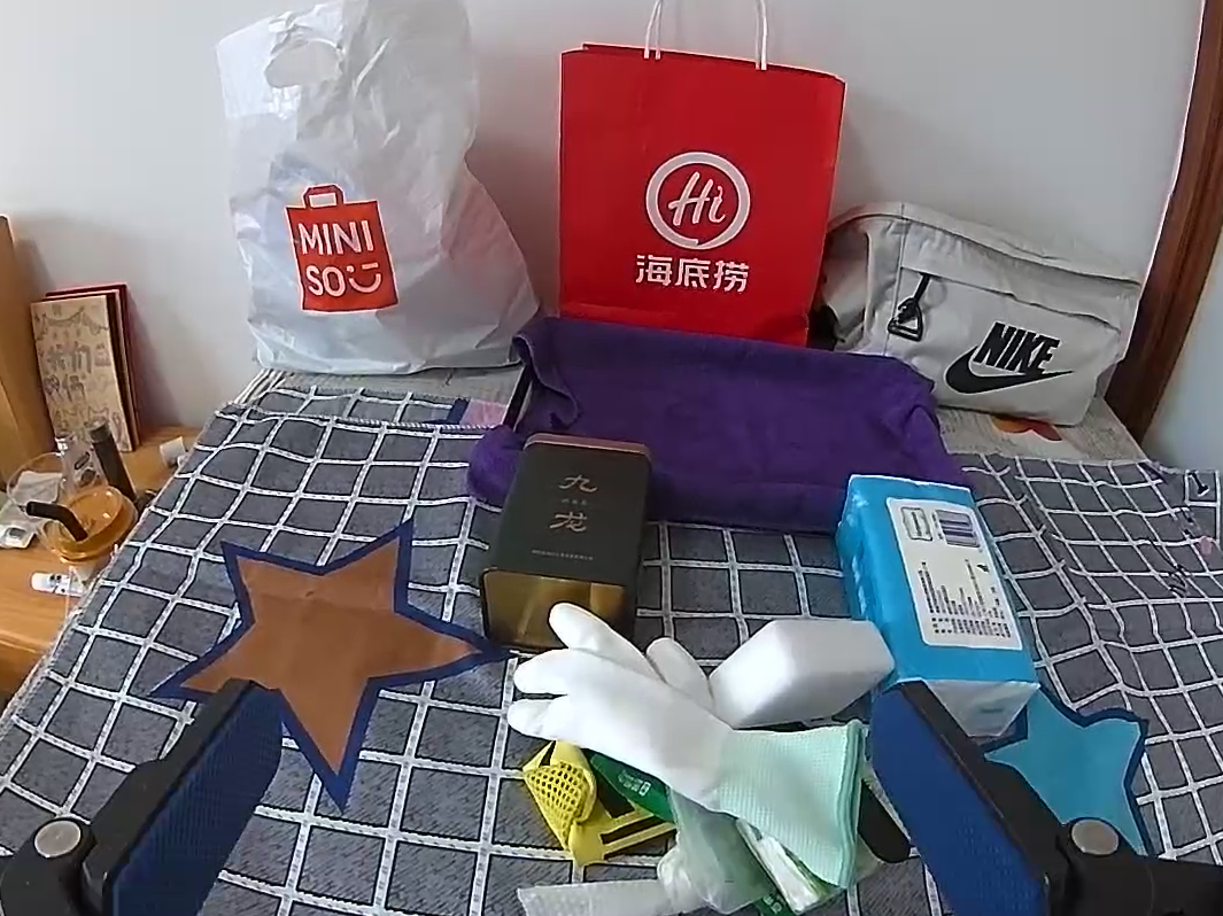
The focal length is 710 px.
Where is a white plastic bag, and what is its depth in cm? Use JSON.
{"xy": [361, 180], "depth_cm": 45.7}
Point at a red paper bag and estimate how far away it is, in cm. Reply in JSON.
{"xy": [699, 192], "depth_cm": 53.3}
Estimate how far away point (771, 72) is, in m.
0.468
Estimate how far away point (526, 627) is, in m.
0.372
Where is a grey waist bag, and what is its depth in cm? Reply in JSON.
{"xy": [981, 312], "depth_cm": 55.2}
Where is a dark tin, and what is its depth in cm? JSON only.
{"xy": [567, 536], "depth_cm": 36.5}
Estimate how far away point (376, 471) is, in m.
0.497
